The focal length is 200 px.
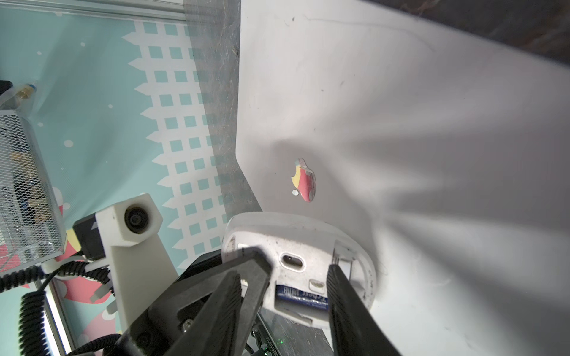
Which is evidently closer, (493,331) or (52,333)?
(493,331)

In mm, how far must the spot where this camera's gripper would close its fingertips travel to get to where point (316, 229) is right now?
36

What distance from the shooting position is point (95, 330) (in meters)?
0.507

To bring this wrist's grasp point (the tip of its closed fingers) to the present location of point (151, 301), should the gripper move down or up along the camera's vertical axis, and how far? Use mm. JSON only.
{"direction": "down", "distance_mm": 38}

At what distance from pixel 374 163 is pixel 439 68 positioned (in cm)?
4.5

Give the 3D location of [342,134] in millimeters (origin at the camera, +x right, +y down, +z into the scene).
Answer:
(37, -21, 117)

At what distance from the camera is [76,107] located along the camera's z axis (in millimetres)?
472

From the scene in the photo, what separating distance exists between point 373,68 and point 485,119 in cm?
4.6

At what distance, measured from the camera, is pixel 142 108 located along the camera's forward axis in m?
0.534

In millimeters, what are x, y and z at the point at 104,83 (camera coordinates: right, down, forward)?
(-439, -208, 496)

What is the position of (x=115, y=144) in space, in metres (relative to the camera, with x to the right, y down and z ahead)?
(-0.419, -0.066, 0.508)

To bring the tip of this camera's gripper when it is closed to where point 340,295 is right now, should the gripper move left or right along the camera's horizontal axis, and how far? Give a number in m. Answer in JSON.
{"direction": "right", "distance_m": 0.022}

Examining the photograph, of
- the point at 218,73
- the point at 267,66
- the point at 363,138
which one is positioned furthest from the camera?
the point at 218,73

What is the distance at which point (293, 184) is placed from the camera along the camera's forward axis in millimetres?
179

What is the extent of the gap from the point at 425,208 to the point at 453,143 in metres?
0.030

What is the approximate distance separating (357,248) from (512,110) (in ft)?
0.268

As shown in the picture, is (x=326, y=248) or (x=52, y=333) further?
(x=52, y=333)

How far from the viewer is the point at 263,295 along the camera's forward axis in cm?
12.6

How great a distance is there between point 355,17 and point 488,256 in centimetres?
10.8

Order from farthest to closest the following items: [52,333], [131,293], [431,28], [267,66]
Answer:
[52,333]
[267,66]
[131,293]
[431,28]

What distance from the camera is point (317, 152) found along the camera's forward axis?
0.140 metres

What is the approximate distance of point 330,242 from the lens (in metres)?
0.112

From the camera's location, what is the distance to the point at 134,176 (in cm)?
52.9

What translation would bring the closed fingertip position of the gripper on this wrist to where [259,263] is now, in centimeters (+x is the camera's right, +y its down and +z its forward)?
(-1.3, 0.1, 2.6)

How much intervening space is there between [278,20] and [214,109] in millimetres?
327

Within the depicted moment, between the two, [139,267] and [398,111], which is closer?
[398,111]

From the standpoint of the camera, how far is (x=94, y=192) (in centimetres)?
49.0
